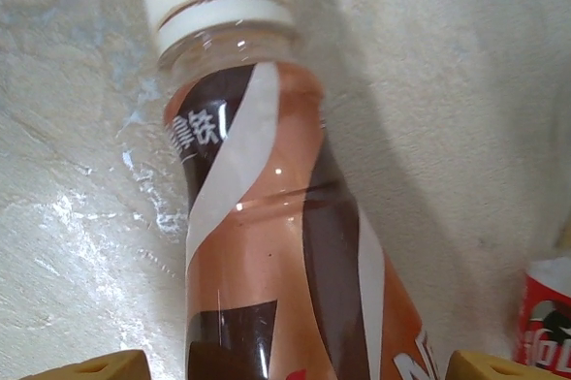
Query: If this photo were mirrored by mistake, on which side of the red-labelled bottle near x=568, y=334 would the coffee bottle near x=279, y=292 appear, left or right?
Result: right
Query: With only rightward moves allowed in the camera's view, which of the red-labelled bottle near x=568, y=334 or the coffee bottle near x=279, y=292 should be moved to close the gap between them?
Result: the coffee bottle
